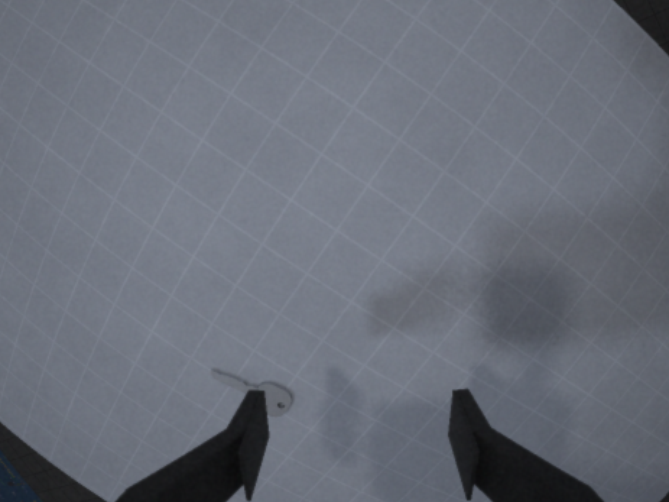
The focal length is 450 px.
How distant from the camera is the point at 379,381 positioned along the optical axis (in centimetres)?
22.6

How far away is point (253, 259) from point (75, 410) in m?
0.160

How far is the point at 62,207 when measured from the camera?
20.9 cm

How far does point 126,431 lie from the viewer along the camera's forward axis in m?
0.243

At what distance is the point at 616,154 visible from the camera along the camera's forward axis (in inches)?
7.56

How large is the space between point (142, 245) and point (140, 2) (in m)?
0.120

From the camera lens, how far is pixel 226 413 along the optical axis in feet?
0.770

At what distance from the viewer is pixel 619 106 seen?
18.6cm

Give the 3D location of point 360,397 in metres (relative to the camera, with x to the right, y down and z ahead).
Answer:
(0.013, 0.076, 0.229)

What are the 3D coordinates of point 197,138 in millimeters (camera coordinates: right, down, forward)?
(-64, -51, 198)

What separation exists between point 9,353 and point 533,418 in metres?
0.322

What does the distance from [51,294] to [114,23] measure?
0.150 metres

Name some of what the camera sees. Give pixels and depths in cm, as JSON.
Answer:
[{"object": "key", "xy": [270, 388], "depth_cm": 22.6}]

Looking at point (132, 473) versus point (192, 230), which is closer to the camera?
point (192, 230)

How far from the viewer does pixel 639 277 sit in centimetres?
20.8

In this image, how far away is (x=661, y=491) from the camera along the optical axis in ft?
0.822
